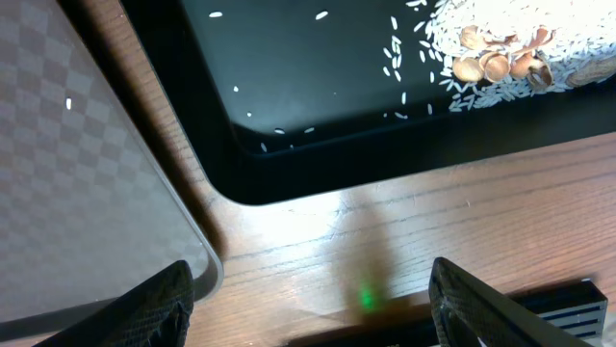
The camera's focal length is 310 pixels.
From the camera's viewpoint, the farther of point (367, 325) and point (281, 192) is point (367, 325).
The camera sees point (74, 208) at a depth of 0.228m.
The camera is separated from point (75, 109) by 0.188m.
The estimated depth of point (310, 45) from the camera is 0.170m.
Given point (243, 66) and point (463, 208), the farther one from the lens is point (463, 208).
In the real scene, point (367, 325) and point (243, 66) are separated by 0.273m, point to point.
